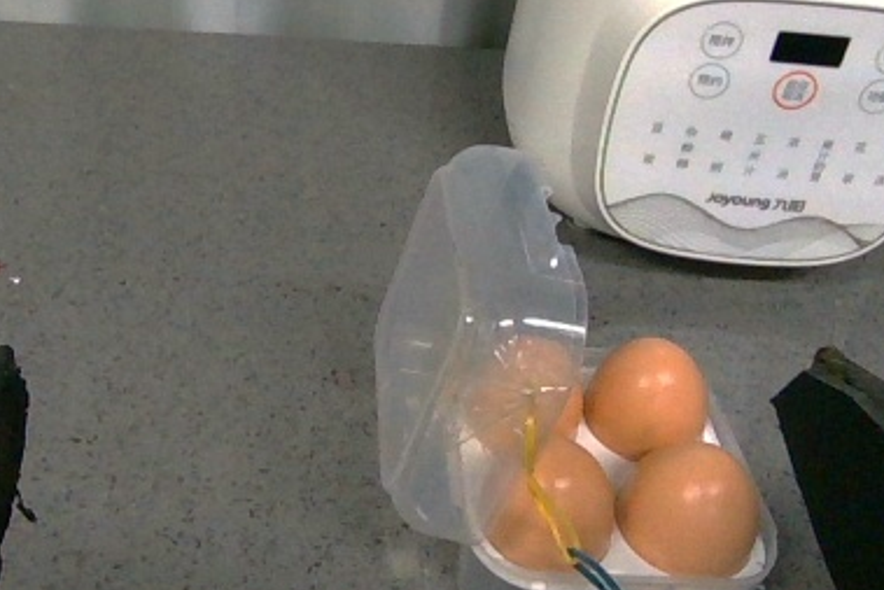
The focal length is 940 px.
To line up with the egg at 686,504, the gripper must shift right.
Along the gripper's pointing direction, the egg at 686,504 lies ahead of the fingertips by 12.0 centimeters.
